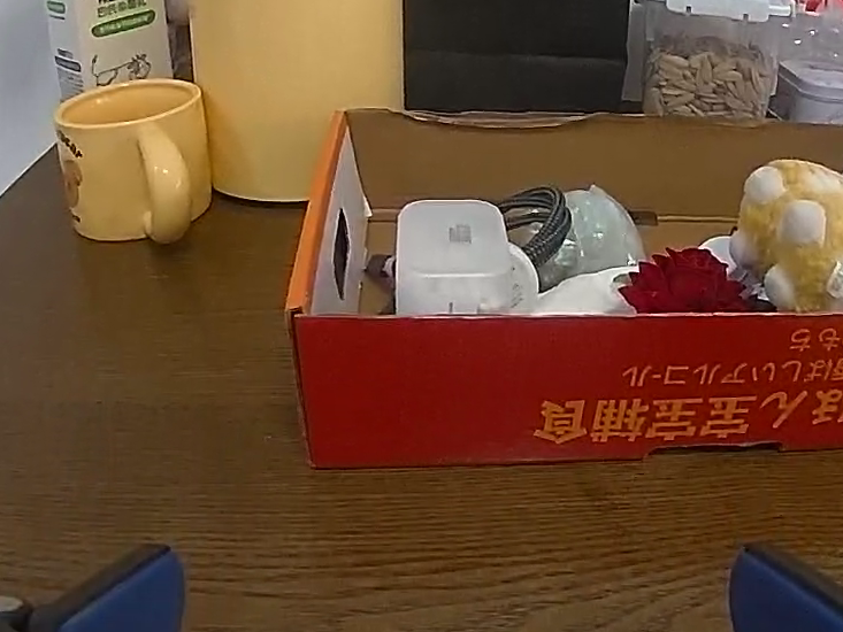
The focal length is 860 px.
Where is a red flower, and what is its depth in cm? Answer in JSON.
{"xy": [684, 280], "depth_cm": 36.2}
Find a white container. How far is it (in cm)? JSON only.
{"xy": [812, 93], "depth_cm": 62.3}
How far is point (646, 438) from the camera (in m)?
0.330
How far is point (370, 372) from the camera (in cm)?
30.1
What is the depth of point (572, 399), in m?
0.315
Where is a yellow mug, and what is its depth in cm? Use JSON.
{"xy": [129, 145], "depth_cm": 46.0}
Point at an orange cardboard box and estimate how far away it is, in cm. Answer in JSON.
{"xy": [391, 388], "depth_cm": 30.6}
